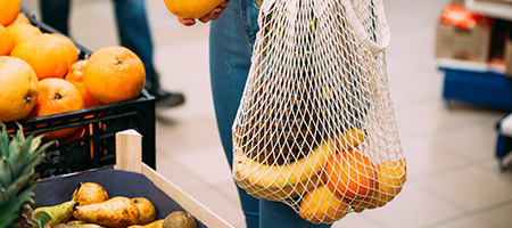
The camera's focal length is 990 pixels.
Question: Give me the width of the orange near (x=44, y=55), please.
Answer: 9 cm.

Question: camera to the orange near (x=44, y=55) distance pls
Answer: 151 cm.

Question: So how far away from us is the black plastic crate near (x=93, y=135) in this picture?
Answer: 145 cm.

